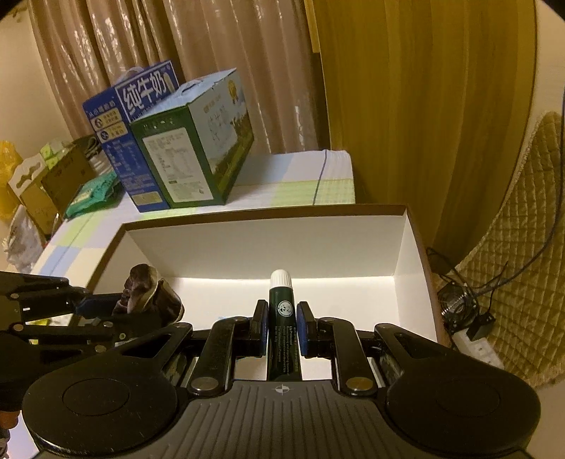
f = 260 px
The point at column 170, row 34 appears at a camera distance of 948 millimeters.
By my estimate, the point at column 188, row 103 is 336 millimeters from the camera.
The distance of the point at column 259, row 41 from the point at column 321, row 129 is about 561 millimeters.
Checking the point at column 321, row 129 against the point at column 221, row 269, the one with less depth is the point at column 221, row 269.
